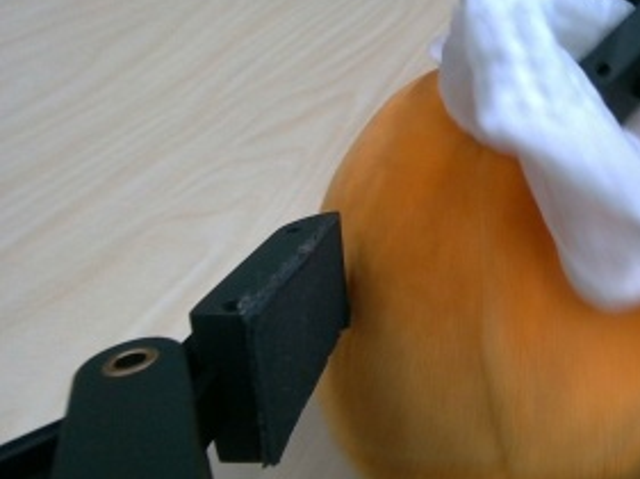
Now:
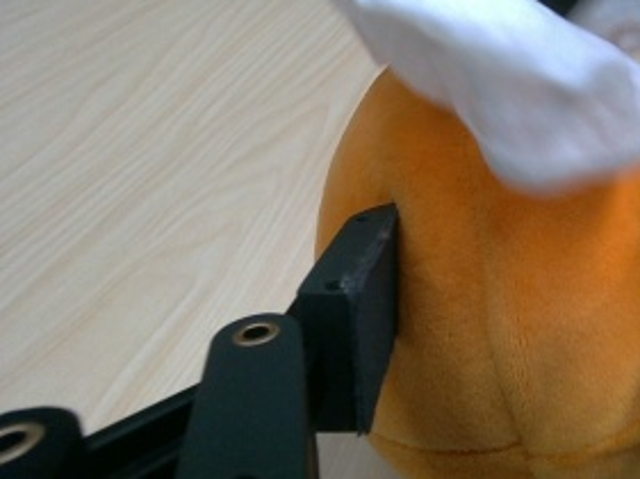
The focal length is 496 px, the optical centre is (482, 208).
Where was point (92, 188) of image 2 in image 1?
[108, 137]
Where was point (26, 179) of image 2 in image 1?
[39, 117]
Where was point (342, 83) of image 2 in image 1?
[371, 74]
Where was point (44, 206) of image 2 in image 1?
[56, 148]
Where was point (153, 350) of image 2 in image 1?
[161, 313]
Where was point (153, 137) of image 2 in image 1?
[175, 97]
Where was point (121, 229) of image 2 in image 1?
[136, 184]
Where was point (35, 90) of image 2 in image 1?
[54, 27]
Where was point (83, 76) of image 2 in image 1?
[106, 22]
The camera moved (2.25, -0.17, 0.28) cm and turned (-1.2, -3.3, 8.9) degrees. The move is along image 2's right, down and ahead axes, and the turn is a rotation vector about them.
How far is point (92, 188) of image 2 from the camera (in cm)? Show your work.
Same point in image 1: (108, 137)
Lens distortion: small
With the camera's turn undone = (108, 137) rotated by (1.2, 3.3, -8.9) degrees = (143, 184)
Parallax in x = 143 - 92 = 51 px
Pixels from centre = 143 - 482 = -339 px
Depth = (focal length * move right - pixels from centre * move ahead) / parallax = (496 * 2.25 - (-339) * 0.28) / 51 = (1116 - (-94.92)) / 51 = 1210.92 / 51 = 23.7 cm
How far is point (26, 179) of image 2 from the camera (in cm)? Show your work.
Same point in image 1: (39, 117)
Lens distortion: small
With the camera's turn undone = (39, 117) rotated by (1.2, 3.3, -8.9) degrees = (78, 175)
Parallax in x = 78 - 26 = 52 px
Pixels from centre = 78 - 482 = -404 px
Depth = (focal length * move right - pixels from centre * move ahead) / parallax = (496 * 2.25 - (-404) * 0.28) / 52 = (1116 - (-113.12)) / 52 = 1229.12 / 52 = 23.6 cm
